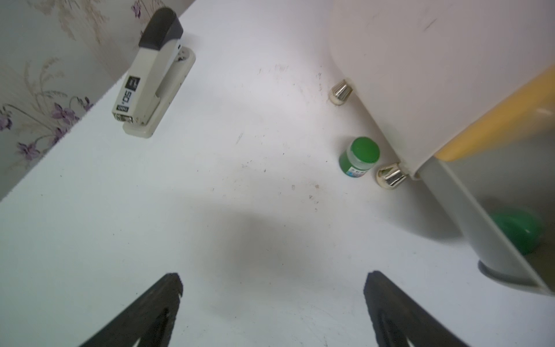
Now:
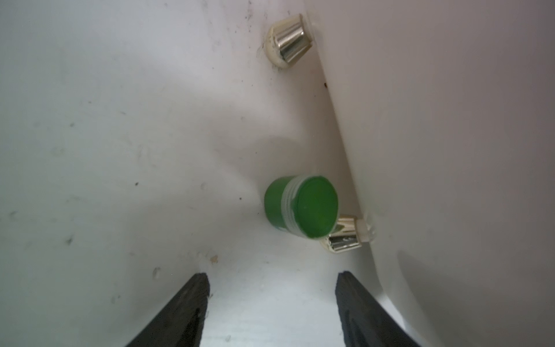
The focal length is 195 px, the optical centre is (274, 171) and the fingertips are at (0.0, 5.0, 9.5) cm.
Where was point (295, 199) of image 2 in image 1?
[352, 146]
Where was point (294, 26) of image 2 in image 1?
[342, 84]
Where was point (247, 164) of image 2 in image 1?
[328, 147]
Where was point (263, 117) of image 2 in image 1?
[333, 127]
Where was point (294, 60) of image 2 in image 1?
[345, 98]
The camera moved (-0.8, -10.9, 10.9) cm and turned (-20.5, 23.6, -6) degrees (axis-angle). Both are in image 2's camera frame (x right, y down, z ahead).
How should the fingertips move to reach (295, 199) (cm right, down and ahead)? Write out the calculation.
In image 1: (352, 146)
Lens distortion: small
Corrected for the turn = (352, 146) rotated by (20.5, -23.6, 6) degrees = (277, 77)
Disparity in y = 77 - 199 = -122 px
Pixels from centre = 77 - 171 = -94 px
Depth = (focal length · move down - pixels from centre · move ahead) / disparity = (195 · (-10.9) - (-94) · 10.9) / (-122) = (-2125.5 - (-1024.6)) / (-122) = -1100.9 / (-122) = 9.0 cm
Right of the camera = (x - centre x) · depth / focal length = (295 - 274) · 9.0 / 195 = 1.0 cm
Down from the camera = (y - centre y) · depth / focal length = (199 - 171) · 9.0 / 195 = 1.3 cm
From the fingertips = (right, down, depth) - fingertips = (1.0, 1.3, 9.0) - (0.0, 5.0, 9.5) = (1.0, -3.7, -0.5) cm
Is that point where the fingertips would close? no
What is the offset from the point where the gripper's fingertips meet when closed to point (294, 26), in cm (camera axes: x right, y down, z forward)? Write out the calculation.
In image 1: (342, 84)
Lens distortion: small, but non-square pixels can throw off triangulation
Depth ≈ 11.9 cm
Right of the camera ≈ 1.3 cm
Down from the camera ≈ -8.3 cm
From the fingertips = (right, down, depth) - fingertips = (1.3, -8.3, 11.9) - (0.0, 5.0, 9.5) = (1.3, -13.3, 2.4) cm
Is that point where the fingertips would close? no
